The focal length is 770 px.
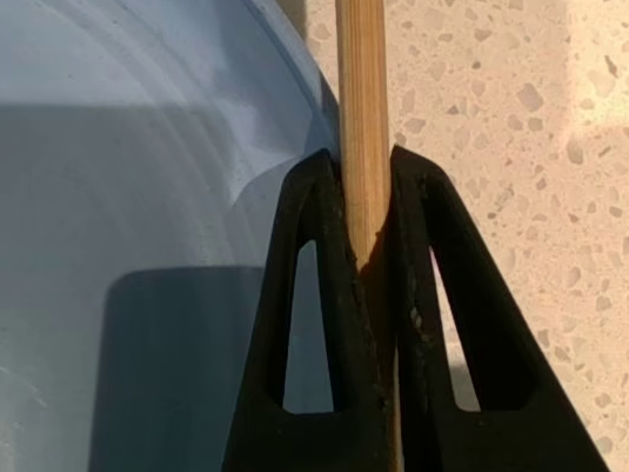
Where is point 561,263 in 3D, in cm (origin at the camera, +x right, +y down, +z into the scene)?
(5.3, 0.6, 16.9)

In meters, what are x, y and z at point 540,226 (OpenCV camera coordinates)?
(0.049, -0.002, 0.169)

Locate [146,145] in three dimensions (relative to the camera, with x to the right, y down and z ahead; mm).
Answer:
(-33, -18, 150)

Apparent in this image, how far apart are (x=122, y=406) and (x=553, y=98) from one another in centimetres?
11.4

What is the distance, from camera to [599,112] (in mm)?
175

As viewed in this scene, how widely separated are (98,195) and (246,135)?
31 mm

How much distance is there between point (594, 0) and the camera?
17.8 cm

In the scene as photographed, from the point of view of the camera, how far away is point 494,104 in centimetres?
17.2

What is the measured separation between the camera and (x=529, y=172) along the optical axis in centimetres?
17.1

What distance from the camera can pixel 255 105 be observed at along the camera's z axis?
148 millimetres

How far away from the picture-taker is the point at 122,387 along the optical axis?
14.7 cm

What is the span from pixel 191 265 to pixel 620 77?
0.352ft

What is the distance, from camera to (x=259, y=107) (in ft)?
0.484

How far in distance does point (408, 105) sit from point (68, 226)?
76 mm

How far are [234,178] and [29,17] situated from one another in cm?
5.1

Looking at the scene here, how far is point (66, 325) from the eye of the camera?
14.7cm

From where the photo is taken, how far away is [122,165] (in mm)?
150

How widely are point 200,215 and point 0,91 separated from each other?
46 mm
